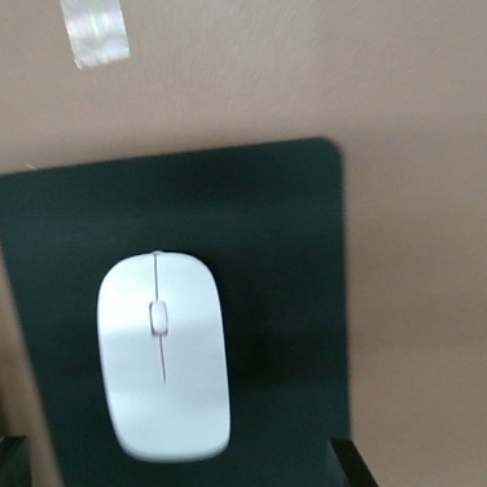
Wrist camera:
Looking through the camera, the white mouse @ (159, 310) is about 25cm away.
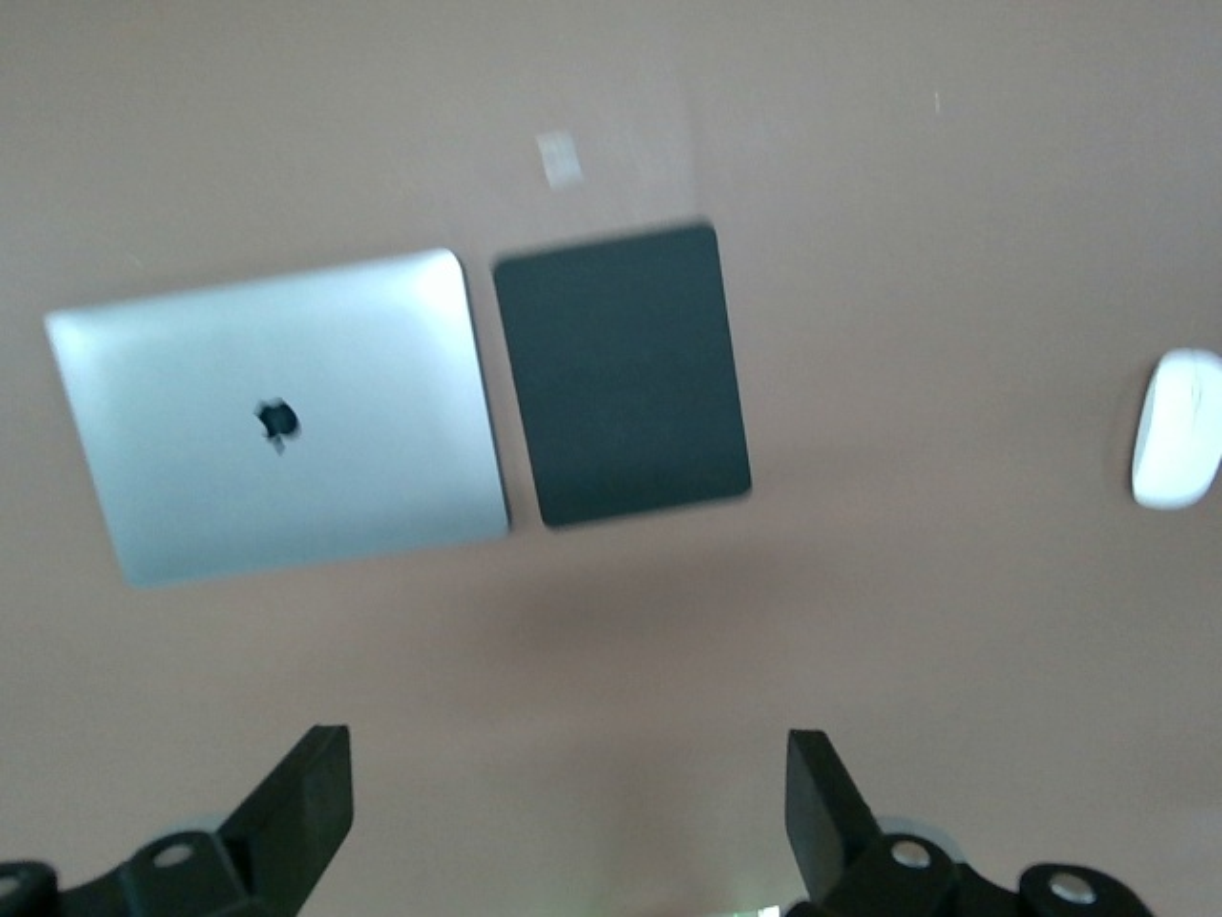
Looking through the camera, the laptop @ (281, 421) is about 55cm away.
